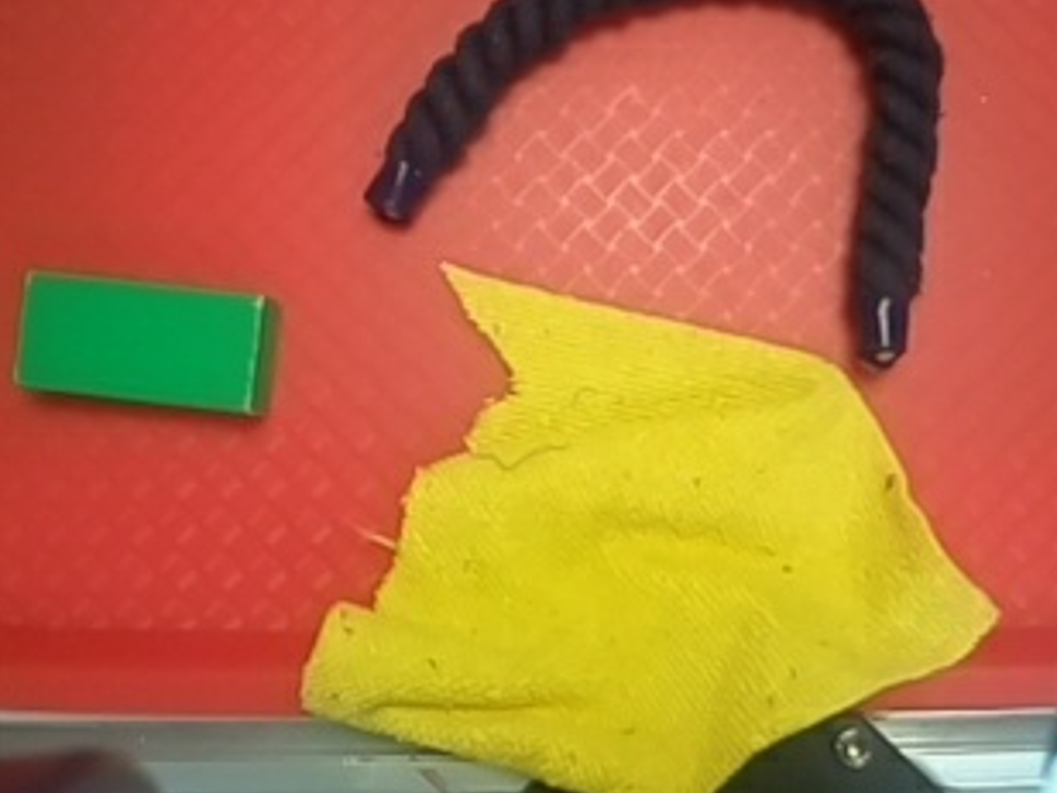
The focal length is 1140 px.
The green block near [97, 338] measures 1.1 inches across.
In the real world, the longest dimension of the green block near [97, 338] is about 2.4 inches.
